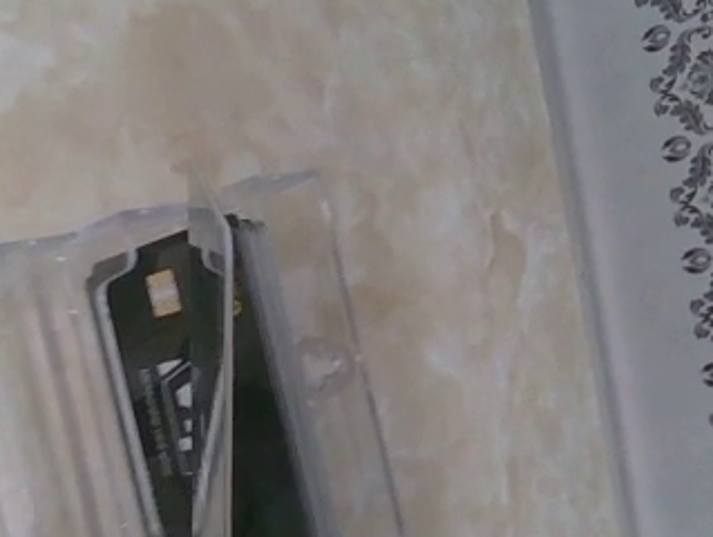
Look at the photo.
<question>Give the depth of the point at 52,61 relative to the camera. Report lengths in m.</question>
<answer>0.295 m</answer>
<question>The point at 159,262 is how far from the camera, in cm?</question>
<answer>21.7 cm</answer>
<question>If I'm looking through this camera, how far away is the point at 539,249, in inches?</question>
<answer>18.4 in</answer>
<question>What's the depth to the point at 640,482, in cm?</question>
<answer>49.0 cm</answer>
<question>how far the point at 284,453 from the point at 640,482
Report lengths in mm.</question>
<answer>338 mm</answer>
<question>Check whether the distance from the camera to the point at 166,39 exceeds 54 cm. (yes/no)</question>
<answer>No</answer>
